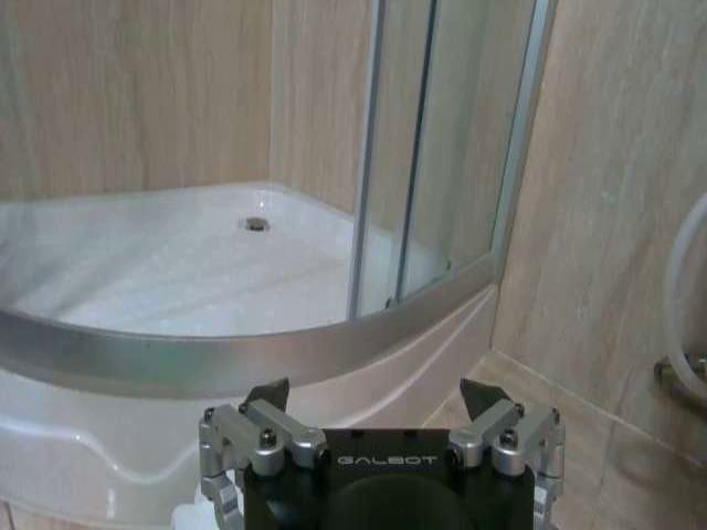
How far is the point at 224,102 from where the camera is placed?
3.368 ft

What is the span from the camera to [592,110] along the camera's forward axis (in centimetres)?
61.1

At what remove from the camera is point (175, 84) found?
3.048 feet

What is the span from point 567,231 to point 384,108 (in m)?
0.464

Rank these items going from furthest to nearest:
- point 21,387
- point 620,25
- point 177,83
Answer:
point 177,83 > point 620,25 > point 21,387

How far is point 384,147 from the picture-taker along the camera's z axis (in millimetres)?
398

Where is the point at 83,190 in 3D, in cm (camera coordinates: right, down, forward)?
(-64.7, -14.1, 83.9)

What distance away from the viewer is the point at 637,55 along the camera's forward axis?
22.22 inches

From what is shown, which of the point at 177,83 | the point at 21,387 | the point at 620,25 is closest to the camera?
the point at 21,387

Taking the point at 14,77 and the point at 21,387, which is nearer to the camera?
the point at 21,387

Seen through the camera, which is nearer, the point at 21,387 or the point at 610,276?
the point at 21,387

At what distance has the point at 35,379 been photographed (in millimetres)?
404

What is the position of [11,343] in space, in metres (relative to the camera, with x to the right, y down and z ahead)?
(-0.376, 0.061, 0.386)

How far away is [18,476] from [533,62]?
0.858m

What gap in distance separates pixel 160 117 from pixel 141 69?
9.2 centimetres

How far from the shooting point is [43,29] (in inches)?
28.75

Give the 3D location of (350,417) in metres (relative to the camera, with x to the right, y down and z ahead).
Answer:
(-0.009, 0.164, 0.528)

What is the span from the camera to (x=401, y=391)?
0.586m

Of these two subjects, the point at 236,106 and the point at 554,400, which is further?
the point at 236,106

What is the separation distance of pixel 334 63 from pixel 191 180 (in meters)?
0.472

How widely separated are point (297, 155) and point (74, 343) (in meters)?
0.773

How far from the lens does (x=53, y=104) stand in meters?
0.764

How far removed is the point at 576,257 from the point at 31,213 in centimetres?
110.5
